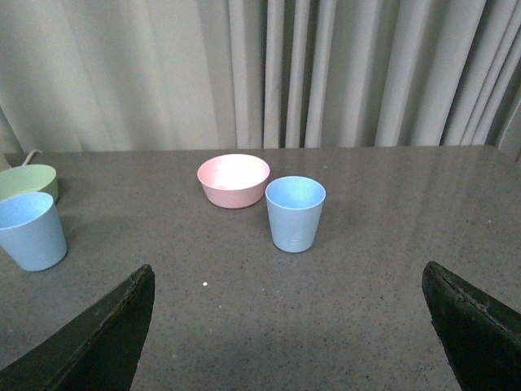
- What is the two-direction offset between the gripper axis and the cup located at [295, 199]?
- Shift 1.6 inches right and 6.2 inches down.
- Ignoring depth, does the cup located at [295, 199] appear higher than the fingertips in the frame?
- Yes.
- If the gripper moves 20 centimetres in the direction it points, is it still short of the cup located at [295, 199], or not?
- yes
